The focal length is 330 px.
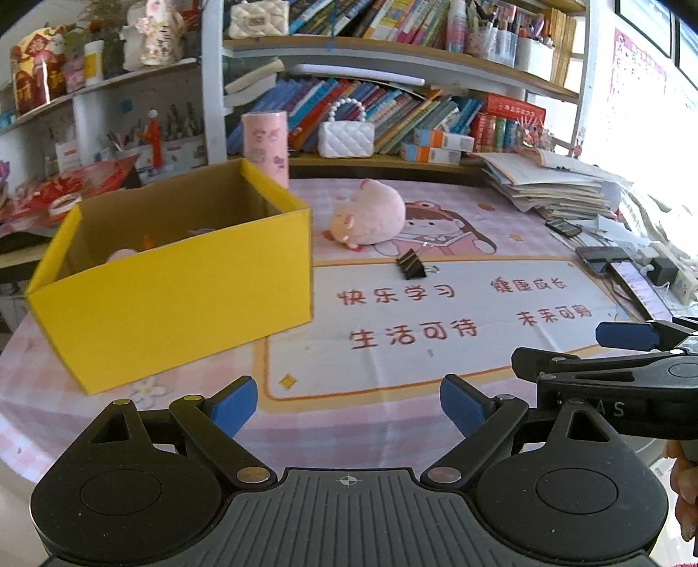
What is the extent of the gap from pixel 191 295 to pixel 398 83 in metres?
0.708

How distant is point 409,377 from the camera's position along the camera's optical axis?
0.886 feet

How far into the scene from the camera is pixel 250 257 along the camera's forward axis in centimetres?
23.9

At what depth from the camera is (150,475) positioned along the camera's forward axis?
0.173 feet

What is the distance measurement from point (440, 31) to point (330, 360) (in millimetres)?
785

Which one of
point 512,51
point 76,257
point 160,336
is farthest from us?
point 512,51

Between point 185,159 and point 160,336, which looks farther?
point 185,159

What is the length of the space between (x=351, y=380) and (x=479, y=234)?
369 millimetres

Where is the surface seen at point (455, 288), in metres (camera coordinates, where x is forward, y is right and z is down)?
(0.378, 0.125, -0.015)

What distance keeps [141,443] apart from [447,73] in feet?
3.230

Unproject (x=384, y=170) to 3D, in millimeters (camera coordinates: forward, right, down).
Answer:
(719, 79, -306)

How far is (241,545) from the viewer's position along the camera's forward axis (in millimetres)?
40

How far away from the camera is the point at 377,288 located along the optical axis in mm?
368

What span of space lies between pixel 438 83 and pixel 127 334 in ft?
3.004

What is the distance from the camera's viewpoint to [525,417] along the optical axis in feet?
0.271

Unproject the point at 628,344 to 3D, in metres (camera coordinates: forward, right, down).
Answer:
(0.158, 0.186, 0.029)

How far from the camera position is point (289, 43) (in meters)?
0.523

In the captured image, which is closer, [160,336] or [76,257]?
[160,336]

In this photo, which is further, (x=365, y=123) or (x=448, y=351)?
(x=365, y=123)

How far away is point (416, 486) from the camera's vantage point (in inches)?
2.20

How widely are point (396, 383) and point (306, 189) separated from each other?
47.8 cm

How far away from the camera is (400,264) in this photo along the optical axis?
402 mm

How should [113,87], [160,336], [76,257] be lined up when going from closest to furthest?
[160,336], [76,257], [113,87]
